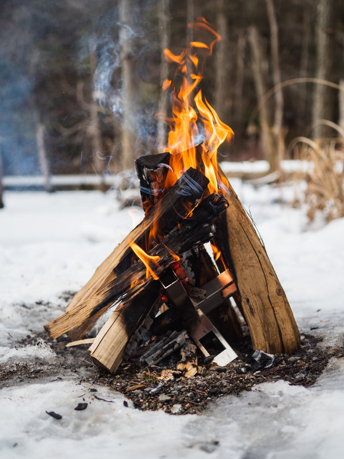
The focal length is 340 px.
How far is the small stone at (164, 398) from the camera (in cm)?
157.0
